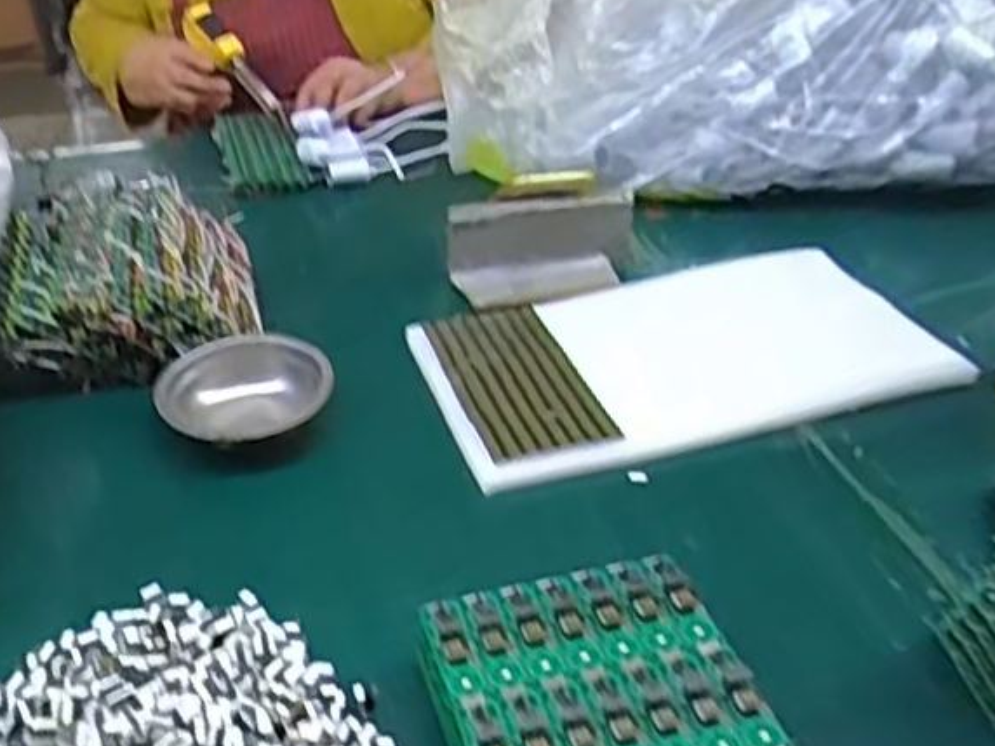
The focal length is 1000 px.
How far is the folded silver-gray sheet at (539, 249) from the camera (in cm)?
89.6
